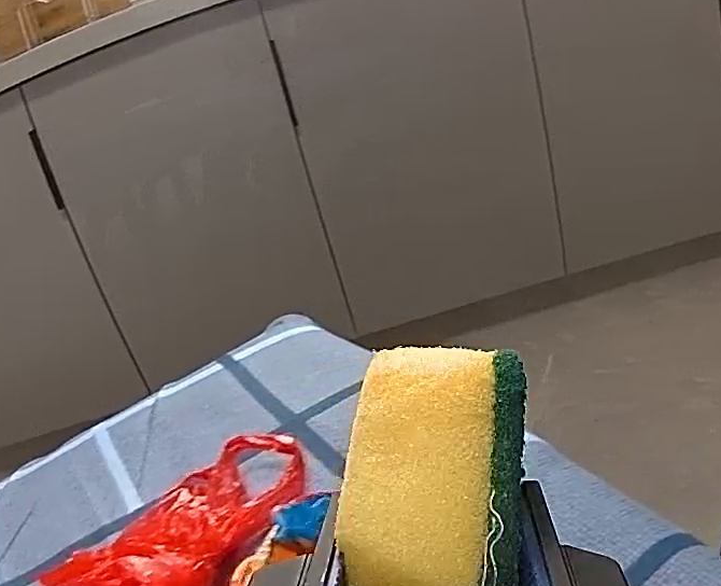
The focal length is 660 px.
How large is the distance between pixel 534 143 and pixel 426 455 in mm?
1119

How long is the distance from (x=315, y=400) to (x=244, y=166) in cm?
77.1

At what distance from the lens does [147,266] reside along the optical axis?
115.1 cm

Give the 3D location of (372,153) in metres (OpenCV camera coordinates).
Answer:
(0.019, -0.238, 1.119)

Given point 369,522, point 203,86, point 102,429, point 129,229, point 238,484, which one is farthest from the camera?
point 129,229

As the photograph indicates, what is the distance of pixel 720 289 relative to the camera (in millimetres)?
1218

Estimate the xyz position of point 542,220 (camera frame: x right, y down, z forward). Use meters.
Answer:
(0.339, -0.139, 1.210)

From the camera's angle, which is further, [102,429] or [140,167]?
[140,167]

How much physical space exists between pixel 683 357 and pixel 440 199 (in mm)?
520

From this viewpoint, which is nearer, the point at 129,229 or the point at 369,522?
the point at 369,522

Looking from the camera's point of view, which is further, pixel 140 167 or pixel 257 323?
pixel 257 323

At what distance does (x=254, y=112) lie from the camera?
106.2 centimetres

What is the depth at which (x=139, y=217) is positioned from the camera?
3.640 ft

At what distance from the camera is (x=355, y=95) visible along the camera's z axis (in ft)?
3.508

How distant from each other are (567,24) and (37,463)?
3.408 feet

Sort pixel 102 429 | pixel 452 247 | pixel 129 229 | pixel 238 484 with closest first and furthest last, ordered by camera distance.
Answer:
1. pixel 238 484
2. pixel 102 429
3. pixel 129 229
4. pixel 452 247

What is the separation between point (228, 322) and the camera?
1.219 metres

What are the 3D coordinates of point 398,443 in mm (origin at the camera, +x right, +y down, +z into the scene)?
(6, 24, 106)

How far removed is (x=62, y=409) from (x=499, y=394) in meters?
1.322

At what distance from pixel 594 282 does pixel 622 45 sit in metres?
0.481

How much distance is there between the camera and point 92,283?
1147 mm

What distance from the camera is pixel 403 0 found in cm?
100.8

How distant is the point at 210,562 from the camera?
276 millimetres
